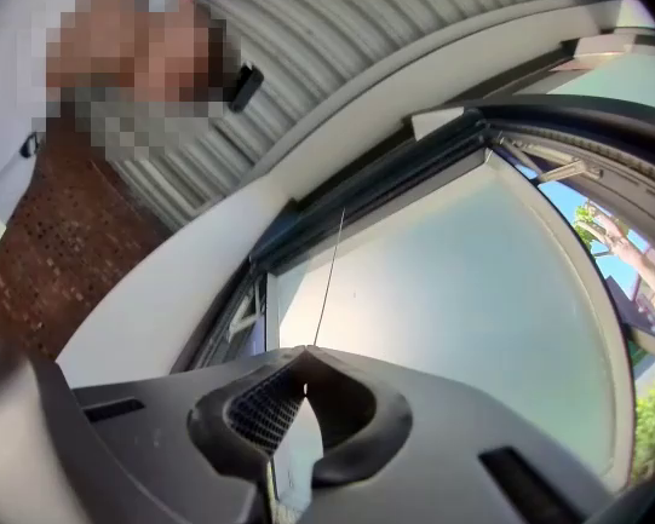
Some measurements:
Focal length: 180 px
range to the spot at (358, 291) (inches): 18.5
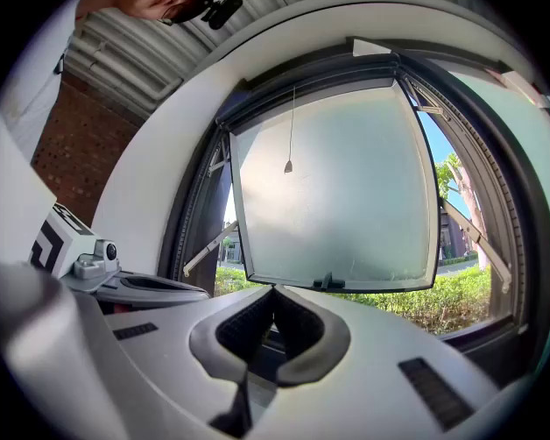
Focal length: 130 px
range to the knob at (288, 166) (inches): 20.4
